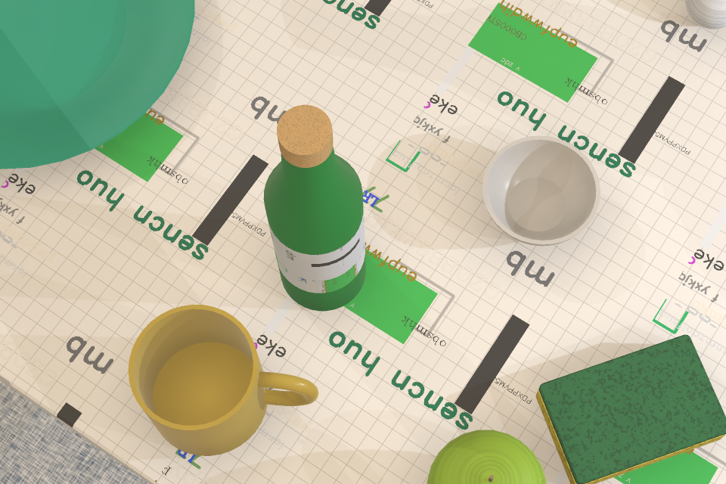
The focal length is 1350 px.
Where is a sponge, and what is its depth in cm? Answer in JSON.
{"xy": [631, 411], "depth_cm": 88.0}
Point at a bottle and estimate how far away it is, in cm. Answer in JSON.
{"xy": [315, 214], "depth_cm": 78.7}
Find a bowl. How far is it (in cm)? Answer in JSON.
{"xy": [541, 190], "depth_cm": 95.9}
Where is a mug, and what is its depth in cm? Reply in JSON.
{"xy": [206, 380], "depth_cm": 91.5}
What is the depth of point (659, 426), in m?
0.877
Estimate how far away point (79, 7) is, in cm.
101.7
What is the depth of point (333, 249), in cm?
82.6
